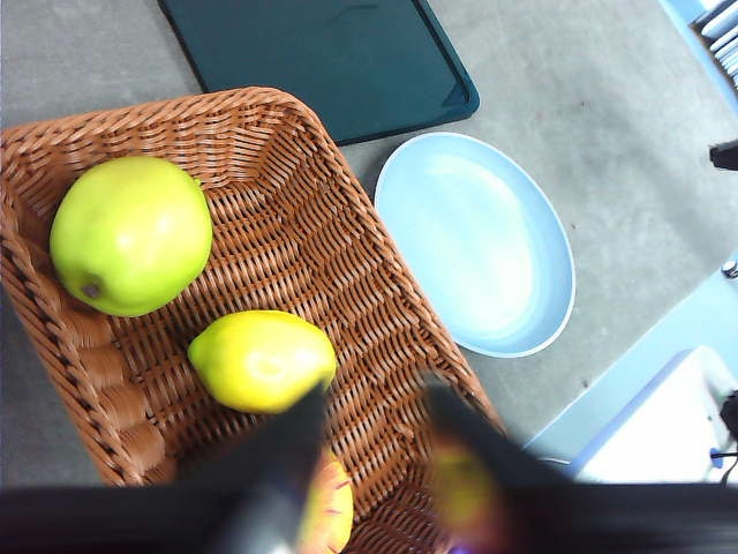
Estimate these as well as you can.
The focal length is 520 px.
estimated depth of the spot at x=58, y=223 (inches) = 9.6
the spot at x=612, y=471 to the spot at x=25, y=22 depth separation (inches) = 3.5
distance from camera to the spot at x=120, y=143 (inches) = 11.4
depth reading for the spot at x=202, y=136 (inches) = 12.7
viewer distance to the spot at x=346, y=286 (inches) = 13.7
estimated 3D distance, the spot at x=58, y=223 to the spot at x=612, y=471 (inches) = 16.9
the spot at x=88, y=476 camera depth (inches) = 10.6
